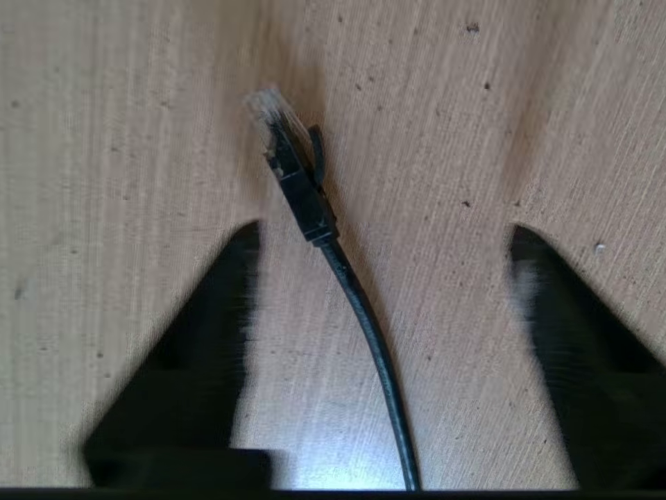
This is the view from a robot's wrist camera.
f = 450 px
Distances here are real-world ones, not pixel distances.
Q: distance between point (x=331, y=80) and point (x=319, y=178)?
A: 2.6 cm
Q: distance between point (x=110, y=32) and point (x=85, y=226)?
A: 5.6 cm
Q: distance between point (x=28, y=120) and point (x=315, y=58)?
A: 8.3 cm
Q: What is the depth value of point (x=85, y=226)?
A: 14.2 cm
Q: Give me the range from the camera to point (x=28, y=120).
A: 13.0 cm
Q: Distance from camera to point (x=331, y=80): does it exceed 20 cm?
A: No
